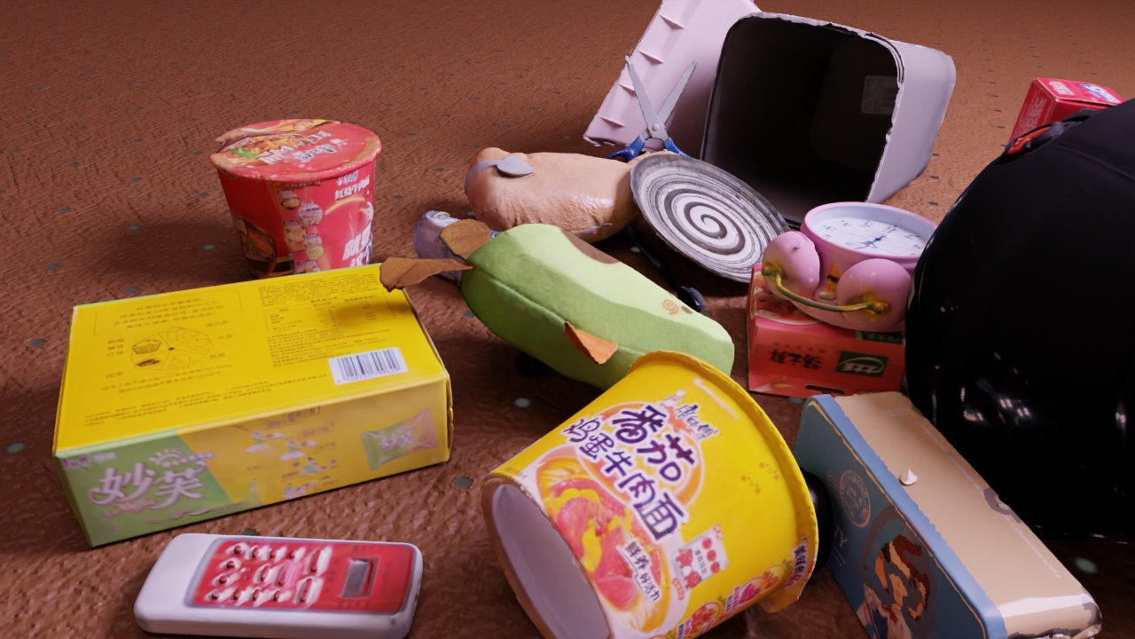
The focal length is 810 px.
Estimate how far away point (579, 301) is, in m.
0.512
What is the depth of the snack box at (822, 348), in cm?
62.5
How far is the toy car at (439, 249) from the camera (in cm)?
69.3
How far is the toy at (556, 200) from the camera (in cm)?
79.3
